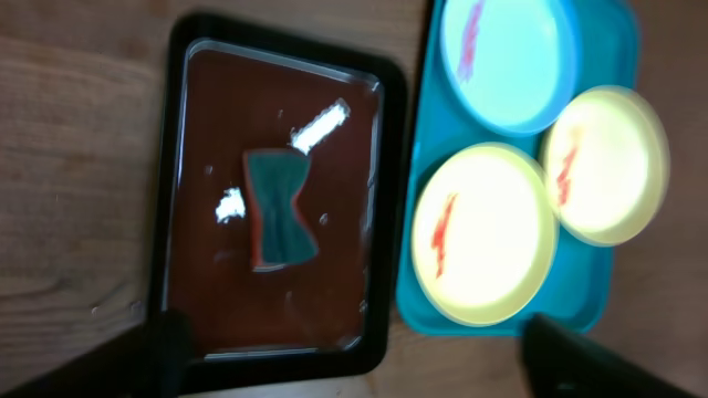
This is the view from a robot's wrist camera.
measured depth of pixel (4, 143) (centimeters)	24.0
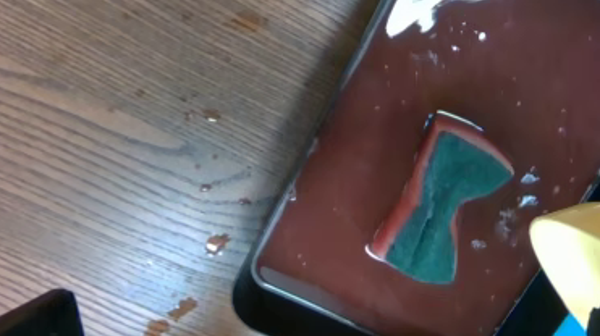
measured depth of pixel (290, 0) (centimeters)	29.6
